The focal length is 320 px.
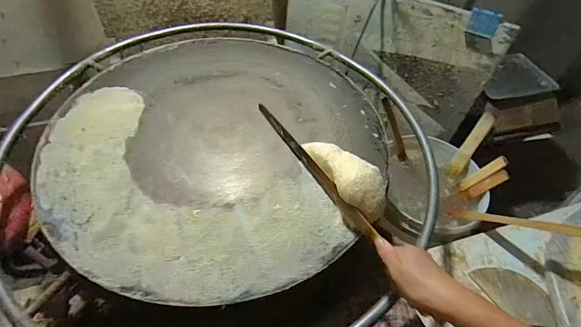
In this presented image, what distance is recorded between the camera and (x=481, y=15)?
2.594 feet

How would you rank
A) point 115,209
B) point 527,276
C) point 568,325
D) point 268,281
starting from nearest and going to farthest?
point 268,281, point 115,209, point 568,325, point 527,276

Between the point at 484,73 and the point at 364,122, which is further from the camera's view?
the point at 484,73

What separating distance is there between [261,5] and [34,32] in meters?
0.633

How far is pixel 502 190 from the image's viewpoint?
1.544m

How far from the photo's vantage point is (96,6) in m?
0.803

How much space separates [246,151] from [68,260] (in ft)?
1.037

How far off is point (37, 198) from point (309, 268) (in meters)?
0.448

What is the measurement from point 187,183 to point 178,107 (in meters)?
0.195

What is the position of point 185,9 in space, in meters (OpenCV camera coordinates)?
(-0.306, -0.447, 0.941)

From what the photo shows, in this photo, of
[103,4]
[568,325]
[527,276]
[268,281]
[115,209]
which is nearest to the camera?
[268,281]

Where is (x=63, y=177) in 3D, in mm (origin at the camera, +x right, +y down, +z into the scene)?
(-382, 23, 545)

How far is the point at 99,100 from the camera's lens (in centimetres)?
65.4

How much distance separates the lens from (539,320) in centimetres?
61.6

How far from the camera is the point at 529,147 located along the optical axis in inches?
54.13

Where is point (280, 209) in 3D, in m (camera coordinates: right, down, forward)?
(-0.017, 0.076, 0.530)

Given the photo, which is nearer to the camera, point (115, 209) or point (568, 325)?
point (115, 209)

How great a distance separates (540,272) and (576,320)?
0.101m

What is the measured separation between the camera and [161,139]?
604 mm

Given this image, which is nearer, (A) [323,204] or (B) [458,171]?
(A) [323,204]

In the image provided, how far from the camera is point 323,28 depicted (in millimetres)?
979

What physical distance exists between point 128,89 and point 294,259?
0.502 meters

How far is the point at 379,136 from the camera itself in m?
0.649
